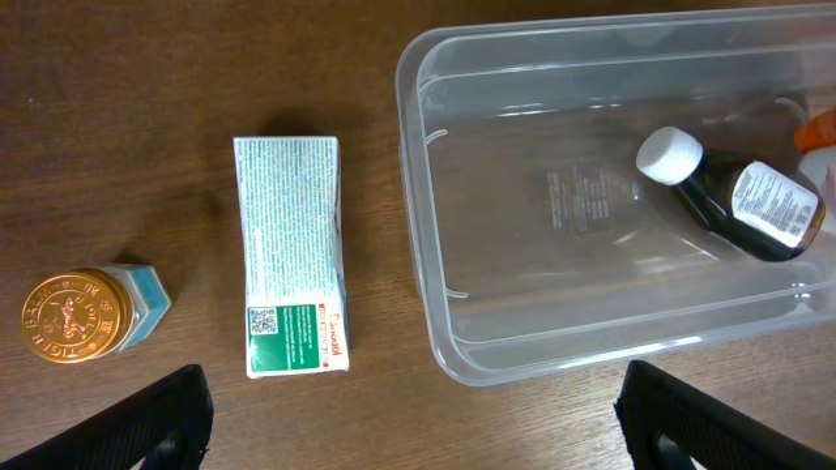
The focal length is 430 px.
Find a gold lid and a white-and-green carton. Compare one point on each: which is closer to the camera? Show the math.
Gold lid: at (76, 319), depth ≈ 17.5 cm
White-and-green carton: at (285, 165), depth ≈ 20.9 cm
Compare the depths: 17.5 < 20.9
Closer: gold lid
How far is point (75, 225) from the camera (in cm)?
22.2
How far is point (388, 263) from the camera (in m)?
0.249
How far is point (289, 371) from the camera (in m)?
0.211
